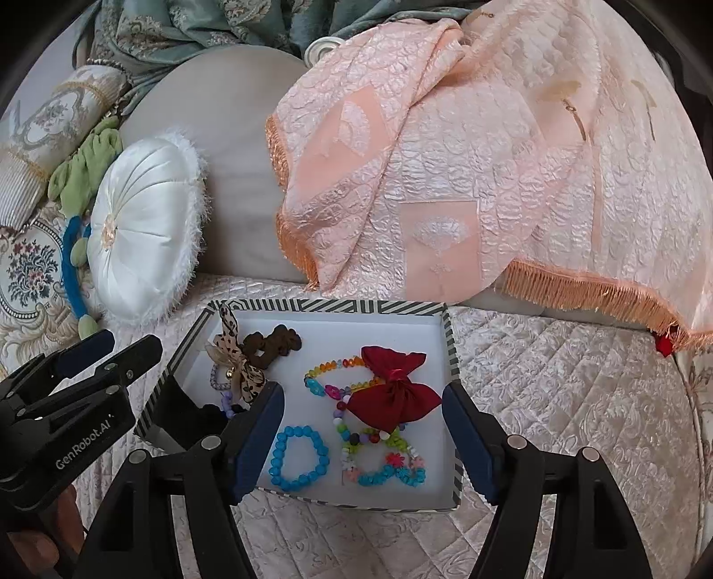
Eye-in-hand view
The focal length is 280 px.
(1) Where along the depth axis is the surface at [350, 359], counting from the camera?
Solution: 30.0 cm
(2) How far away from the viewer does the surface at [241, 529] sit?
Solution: 17.1 cm
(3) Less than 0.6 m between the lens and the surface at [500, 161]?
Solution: yes
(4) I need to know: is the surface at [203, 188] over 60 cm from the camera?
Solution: no
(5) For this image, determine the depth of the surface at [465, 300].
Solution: 35.3 cm
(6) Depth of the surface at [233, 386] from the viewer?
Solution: 26.8 cm
